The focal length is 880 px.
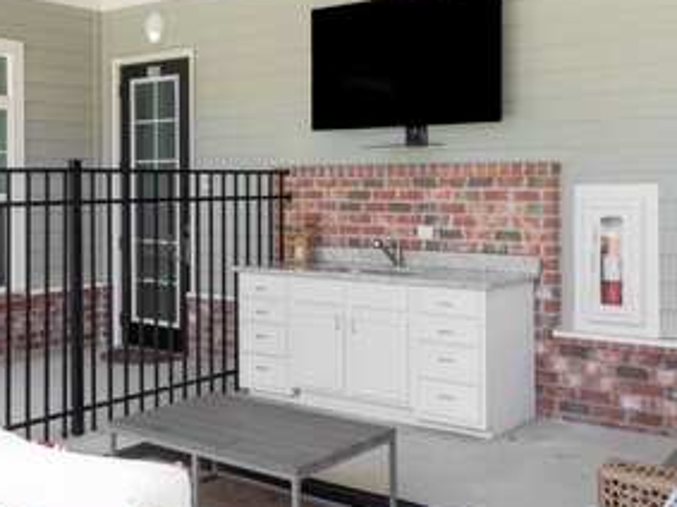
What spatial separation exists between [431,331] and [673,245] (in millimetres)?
1329

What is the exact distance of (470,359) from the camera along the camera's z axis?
15.1 ft

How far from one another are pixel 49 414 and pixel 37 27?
3.44 m

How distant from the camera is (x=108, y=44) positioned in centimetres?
708

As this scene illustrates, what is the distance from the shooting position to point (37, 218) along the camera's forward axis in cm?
682

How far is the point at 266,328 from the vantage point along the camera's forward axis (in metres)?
5.46

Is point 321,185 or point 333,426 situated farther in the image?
point 321,185

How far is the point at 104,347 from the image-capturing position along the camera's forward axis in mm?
6968

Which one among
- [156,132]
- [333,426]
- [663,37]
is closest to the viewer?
[333,426]

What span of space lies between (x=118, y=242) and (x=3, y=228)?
839 millimetres

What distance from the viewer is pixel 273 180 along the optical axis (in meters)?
6.13

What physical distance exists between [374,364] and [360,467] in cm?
87

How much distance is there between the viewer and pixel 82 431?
15.3 feet

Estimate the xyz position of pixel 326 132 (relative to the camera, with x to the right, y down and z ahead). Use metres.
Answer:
(-0.08, -0.81, 5.87)

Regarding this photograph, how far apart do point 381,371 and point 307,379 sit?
0.54 m

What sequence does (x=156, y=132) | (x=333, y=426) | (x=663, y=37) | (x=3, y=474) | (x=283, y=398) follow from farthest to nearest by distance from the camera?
(x=156, y=132) → (x=283, y=398) → (x=663, y=37) → (x=333, y=426) → (x=3, y=474)

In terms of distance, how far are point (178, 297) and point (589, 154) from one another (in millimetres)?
3306

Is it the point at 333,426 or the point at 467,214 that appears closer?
the point at 333,426

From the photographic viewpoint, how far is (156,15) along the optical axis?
671cm

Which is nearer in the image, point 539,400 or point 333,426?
point 333,426

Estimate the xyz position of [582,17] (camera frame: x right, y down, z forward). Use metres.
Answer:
(1.33, -1.28, 4.69)

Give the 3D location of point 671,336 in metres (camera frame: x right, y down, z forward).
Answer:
(1.72, 0.42, 4.54)

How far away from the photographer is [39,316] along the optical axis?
21.8ft
